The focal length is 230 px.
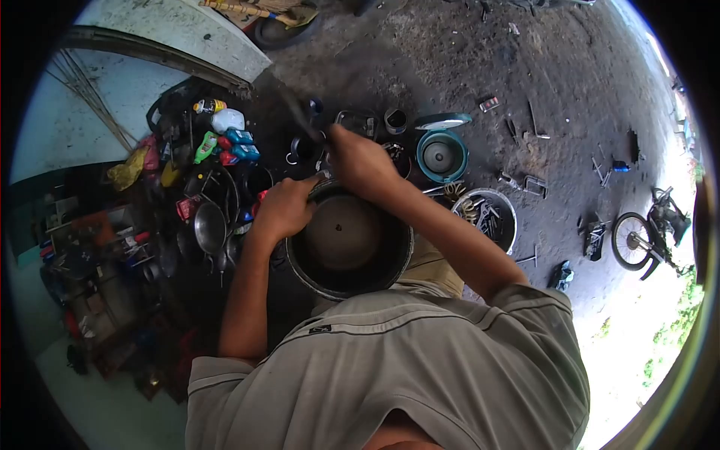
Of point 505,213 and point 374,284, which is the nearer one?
point 374,284

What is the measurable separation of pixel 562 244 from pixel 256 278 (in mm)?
1880

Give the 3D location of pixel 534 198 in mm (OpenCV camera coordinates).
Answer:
(1146, -222, 1174)

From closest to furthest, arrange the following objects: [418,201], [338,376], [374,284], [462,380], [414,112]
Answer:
1. [462,380]
2. [338,376]
3. [418,201]
4. [374,284]
5. [414,112]

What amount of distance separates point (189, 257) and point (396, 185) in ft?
6.388

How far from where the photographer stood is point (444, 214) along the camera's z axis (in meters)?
0.330

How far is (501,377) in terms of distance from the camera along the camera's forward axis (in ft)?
0.504

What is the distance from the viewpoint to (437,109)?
1.160 meters

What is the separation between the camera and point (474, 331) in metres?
0.215

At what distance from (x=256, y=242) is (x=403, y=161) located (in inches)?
41.54

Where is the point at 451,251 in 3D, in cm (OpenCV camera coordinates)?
(14.4, 3.0, 34.0)

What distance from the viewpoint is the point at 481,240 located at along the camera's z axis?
1.056ft

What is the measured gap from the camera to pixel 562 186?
1.106 metres

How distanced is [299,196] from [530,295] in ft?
1.271

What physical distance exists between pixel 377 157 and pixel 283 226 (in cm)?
17.7

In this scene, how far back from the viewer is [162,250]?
1521mm

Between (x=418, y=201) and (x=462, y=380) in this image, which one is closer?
(x=462, y=380)

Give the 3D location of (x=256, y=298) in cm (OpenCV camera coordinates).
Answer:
(-17.0, 10.9, 34.1)

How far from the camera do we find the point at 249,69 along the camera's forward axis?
1.066 meters

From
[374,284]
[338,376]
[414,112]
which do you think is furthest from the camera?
[414,112]

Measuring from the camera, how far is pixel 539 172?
114.0 centimetres

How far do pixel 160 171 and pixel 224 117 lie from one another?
85.1 centimetres
